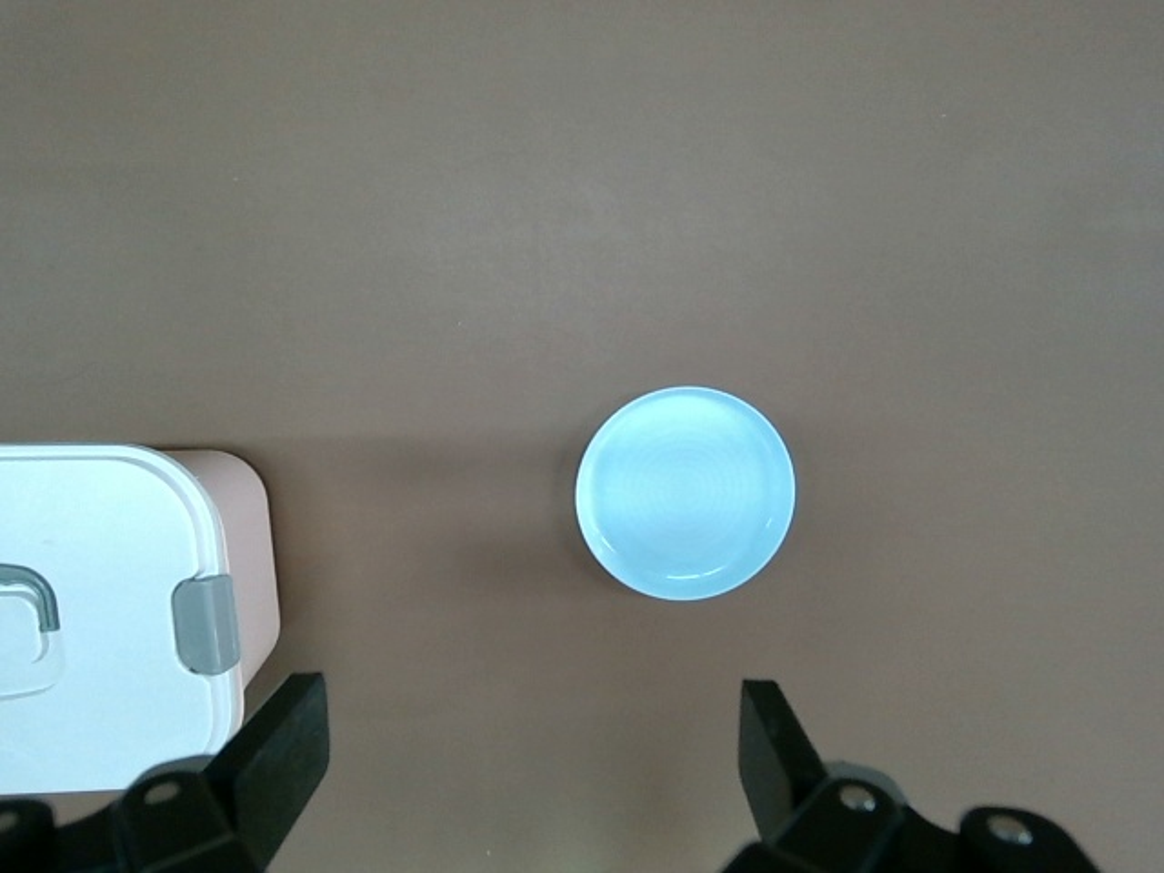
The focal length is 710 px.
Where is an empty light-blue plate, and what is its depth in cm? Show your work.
Location: (684, 491)
Edge pixels: (575, 494), (795, 494)
Size in pixels = 795 - 575 = 220 px
Actual size ~ 18.5 cm
Depth = focal length * actual size / size in pixels = 710 * 18.5 / 220 = 59.7 cm
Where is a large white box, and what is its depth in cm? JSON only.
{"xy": [91, 601], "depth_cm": 45.1}
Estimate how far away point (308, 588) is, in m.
0.616
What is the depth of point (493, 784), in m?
0.648
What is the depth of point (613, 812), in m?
0.654
